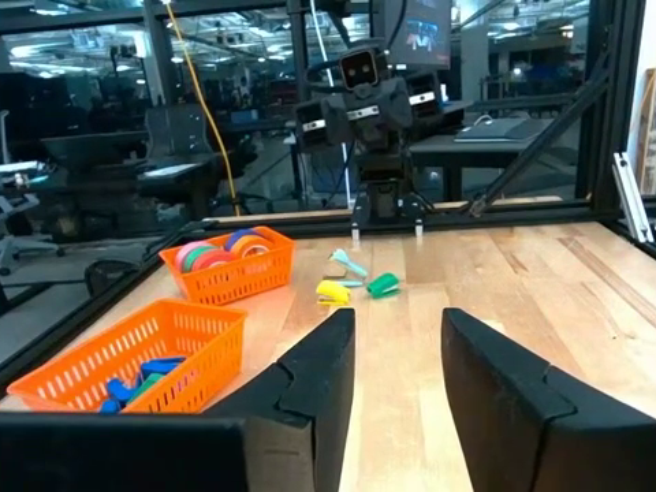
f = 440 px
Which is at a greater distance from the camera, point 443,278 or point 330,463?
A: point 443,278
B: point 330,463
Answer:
A: point 443,278
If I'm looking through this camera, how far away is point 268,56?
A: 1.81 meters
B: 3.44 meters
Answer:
B: 3.44 meters
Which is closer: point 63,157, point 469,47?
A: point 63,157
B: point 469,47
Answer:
A: point 63,157
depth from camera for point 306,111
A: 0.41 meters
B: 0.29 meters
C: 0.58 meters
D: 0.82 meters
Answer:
C: 0.58 meters
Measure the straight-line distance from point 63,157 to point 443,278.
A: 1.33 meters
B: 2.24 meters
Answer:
B: 2.24 meters
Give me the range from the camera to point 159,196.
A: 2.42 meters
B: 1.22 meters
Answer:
A: 2.42 meters
